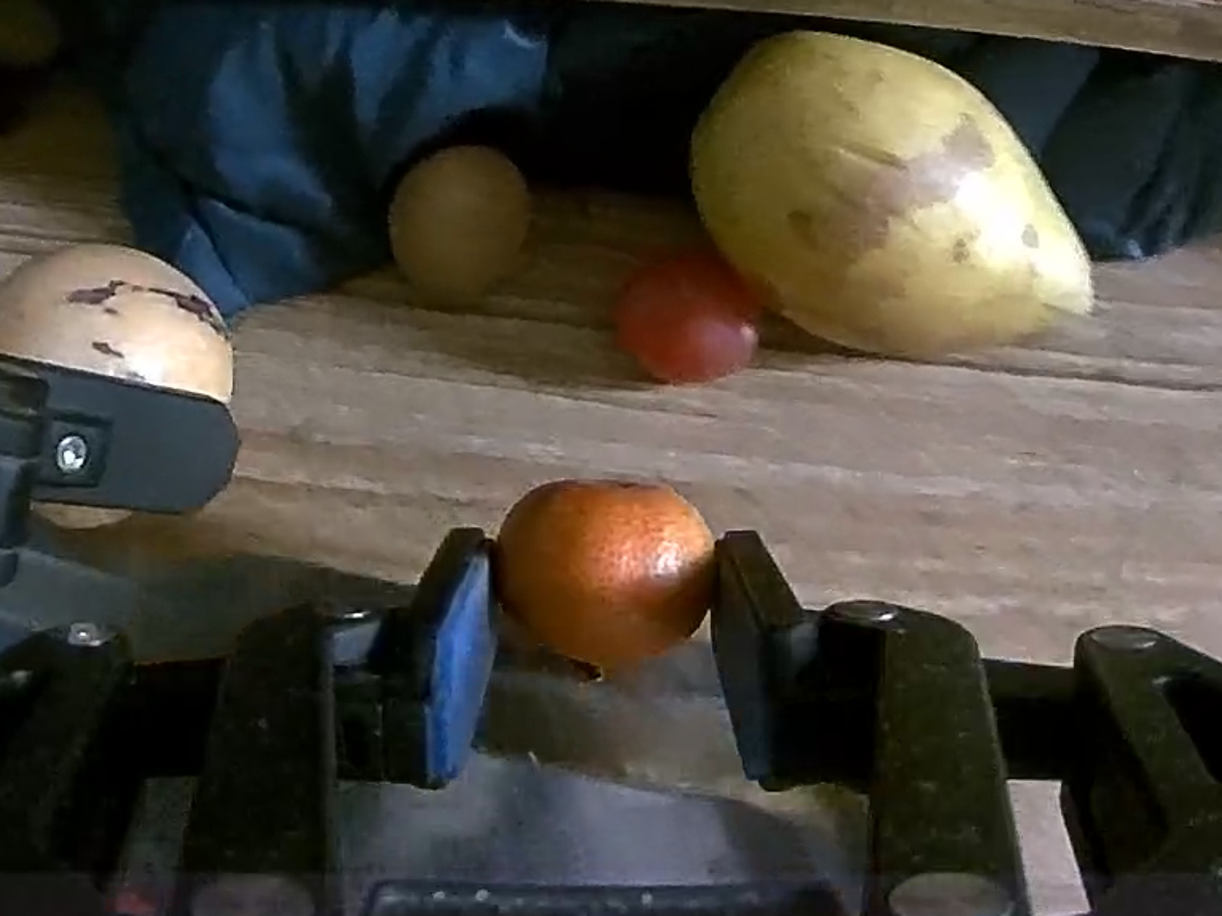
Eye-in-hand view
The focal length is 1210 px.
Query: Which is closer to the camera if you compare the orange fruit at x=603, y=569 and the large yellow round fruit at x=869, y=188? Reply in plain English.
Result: The nearer one is the orange fruit.
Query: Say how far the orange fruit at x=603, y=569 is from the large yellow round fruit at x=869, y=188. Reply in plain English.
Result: Looks like 7.7 centimeters.
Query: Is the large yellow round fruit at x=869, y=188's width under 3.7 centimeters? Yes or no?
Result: no
